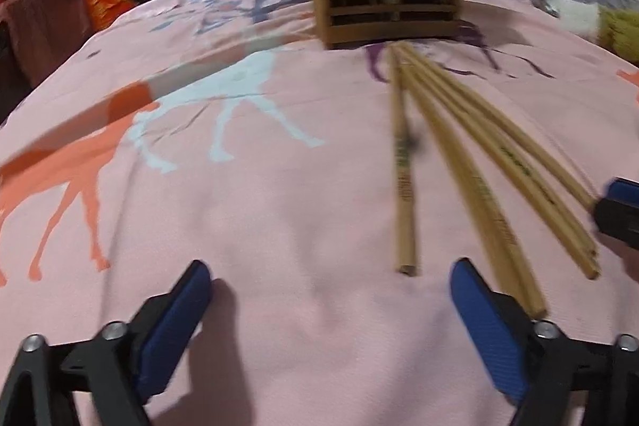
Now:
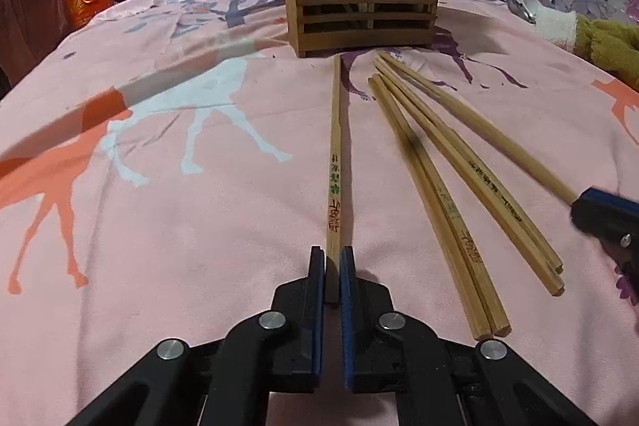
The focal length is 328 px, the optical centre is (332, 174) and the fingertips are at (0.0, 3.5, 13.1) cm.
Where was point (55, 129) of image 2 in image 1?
[80, 121]
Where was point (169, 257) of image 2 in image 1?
[197, 242]
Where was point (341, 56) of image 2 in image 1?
[369, 48]
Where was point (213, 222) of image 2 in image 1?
[244, 207]
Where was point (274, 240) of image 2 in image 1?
[308, 224]
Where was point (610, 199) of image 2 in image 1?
[638, 193]
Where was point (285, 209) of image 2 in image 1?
[319, 194]
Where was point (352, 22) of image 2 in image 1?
[378, 14]
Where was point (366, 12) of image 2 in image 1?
[392, 4]
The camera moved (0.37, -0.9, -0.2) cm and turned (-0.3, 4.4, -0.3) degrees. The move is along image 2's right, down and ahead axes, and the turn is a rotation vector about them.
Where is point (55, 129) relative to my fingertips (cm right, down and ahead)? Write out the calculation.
Match in image 1: (80, 121)
Lens distortion: too large to triangulate
Estimated depth ≈ 19.0 cm
Right of the camera ≈ -22.1 cm
Down from the camera ≈ -3.6 cm
Offset = (right, down, depth) - fingertips = (-22.1, -3.6, 19.0) - (0.0, 3.5, 13.1) = (-22.1, -7.1, 5.9) cm
Would closing now pinch that exact spot? no
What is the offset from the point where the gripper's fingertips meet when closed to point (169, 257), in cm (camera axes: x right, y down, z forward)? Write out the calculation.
Match in image 1: (197, 242)
Lens distortion: too large to triangulate
Estimated depth ≈ 13.1 cm
Right of the camera ≈ -7.3 cm
Down from the camera ≈ 3.7 cm
Offset = (right, down, depth) - fingertips = (-7.3, 3.7, 13.1) - (0.0, 3.5, 13.1) = (-7.3, 0.2, 0.0) cm
Would closing now pinch that exact spot? no
